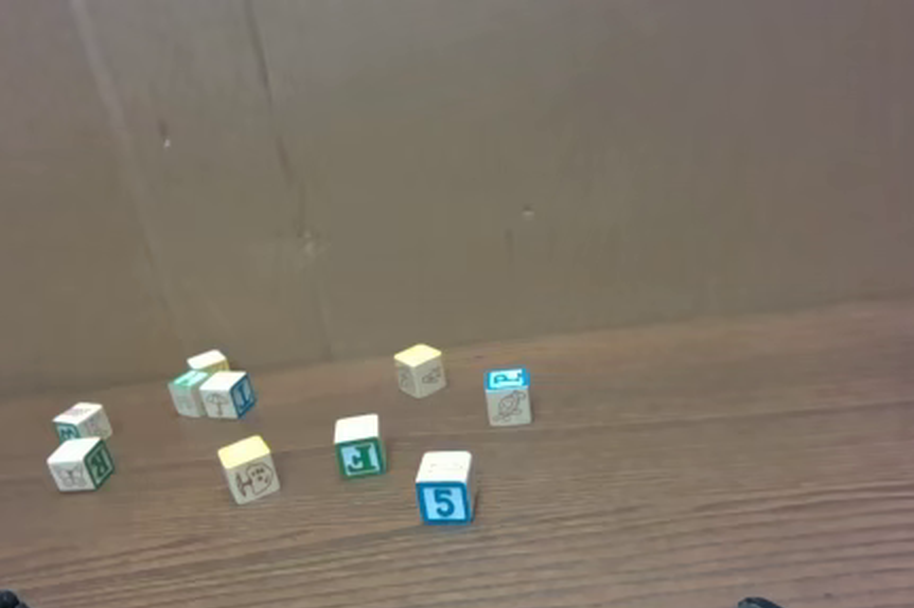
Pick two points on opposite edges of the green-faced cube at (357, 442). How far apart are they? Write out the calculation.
Actual size ≈ 3.8 cm
Endpoints: (353, 418), (364, 474)
Size in the image = √((364 − 353)² + (474 − 418)²) = 57 px
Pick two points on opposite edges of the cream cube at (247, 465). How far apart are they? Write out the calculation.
Actual size ≈ 4.0 cm
Endpoints: (239, 441), (258, 497)
Size in the image = √((258 − 239)² + (497 − 441)²) = 59 px
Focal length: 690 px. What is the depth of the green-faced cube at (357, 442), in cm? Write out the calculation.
Depth = focal length × actual size ÷ size in the image = 690 × 3.8 ÷ 57 = 46.0 cm
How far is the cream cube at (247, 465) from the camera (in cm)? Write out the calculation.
Depth = focal length × actual size ÷ size in the image = 690 × 4.0 ÷ 59 = 46.8 cm
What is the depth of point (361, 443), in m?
0.453
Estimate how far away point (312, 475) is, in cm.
47.7
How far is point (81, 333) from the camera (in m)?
0.681
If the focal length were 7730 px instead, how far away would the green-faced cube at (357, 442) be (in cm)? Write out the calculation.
Depth = focal length × actual size ÷ size in the image = 7730 × 3.8 ÷ 57 = 515.3 cm
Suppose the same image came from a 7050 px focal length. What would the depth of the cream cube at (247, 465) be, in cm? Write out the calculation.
Depth = focal length × actual size ÷ size in the image = 7050 × 4.0 ÷ 59 = 478.0 cm
